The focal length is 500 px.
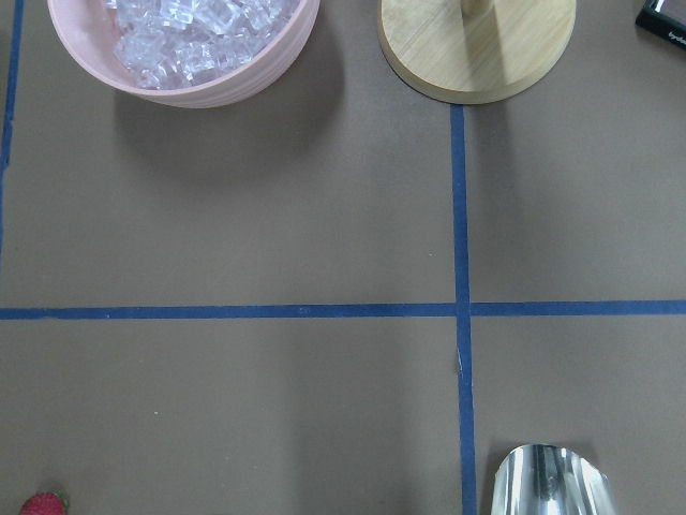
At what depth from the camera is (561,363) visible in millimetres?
355

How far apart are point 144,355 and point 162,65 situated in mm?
228

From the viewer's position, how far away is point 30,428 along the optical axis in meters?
0.416

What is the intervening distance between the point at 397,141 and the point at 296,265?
5.00 inches

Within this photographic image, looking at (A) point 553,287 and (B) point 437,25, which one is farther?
(B) point 437,25

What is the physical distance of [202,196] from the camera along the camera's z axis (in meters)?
0.414

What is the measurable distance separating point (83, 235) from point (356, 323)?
0.250 metres

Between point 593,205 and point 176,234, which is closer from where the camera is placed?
point 593,205

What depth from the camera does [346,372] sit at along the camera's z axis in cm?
37.8

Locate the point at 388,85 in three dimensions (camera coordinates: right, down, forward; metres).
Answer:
(0.036, -0.137, 0.399)

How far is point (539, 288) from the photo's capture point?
36.3 cm

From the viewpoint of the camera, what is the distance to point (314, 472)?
0.374m

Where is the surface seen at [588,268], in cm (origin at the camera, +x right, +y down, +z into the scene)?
(17.7, 0.9, 35.9)

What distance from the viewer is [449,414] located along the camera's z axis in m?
0.363

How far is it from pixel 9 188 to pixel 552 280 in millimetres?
469

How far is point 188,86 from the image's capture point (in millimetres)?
367

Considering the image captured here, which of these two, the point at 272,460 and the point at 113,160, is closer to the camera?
the point at 272,460

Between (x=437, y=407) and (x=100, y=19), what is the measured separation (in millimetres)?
391

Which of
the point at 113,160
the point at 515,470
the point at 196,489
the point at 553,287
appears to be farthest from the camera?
the point at 113,160

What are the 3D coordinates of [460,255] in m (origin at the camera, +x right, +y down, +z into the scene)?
(0.088, 0.000, 0.375)

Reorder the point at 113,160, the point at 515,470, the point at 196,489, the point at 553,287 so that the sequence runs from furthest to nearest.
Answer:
1. the point at 113,160
2. the point at 196,489
3. the point at 553,287
4. the point at 515,470

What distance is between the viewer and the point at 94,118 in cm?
44.0

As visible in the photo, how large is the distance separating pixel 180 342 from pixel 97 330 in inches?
3.00
